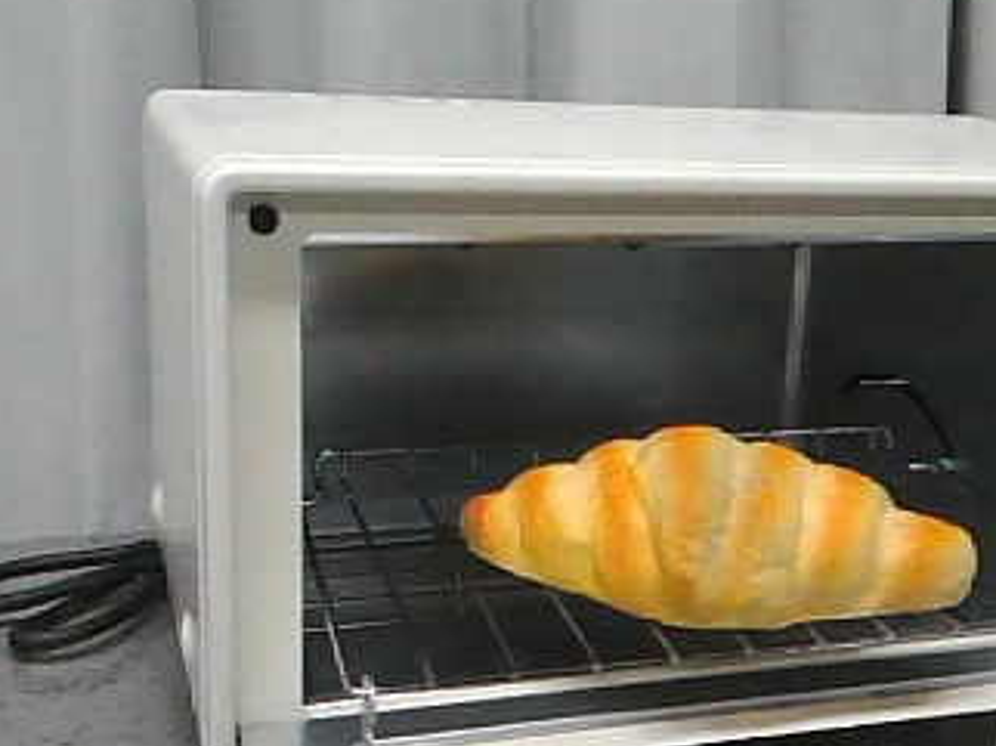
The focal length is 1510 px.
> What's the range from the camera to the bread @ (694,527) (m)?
0.44 meters
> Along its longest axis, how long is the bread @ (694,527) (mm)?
155 millimeters
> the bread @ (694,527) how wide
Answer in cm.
6 centimeters
